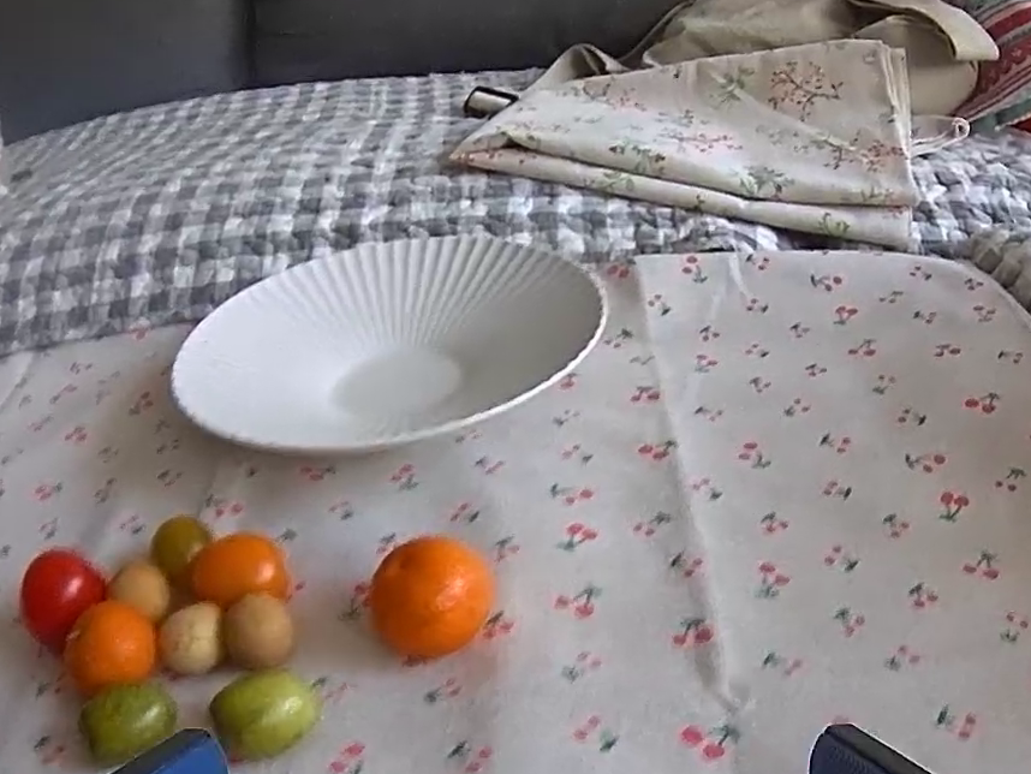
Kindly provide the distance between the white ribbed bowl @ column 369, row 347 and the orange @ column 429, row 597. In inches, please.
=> 8.9 inches.
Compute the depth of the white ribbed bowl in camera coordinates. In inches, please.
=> 18.9 inches.
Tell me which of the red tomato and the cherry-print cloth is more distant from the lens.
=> The cherry-print cloth.
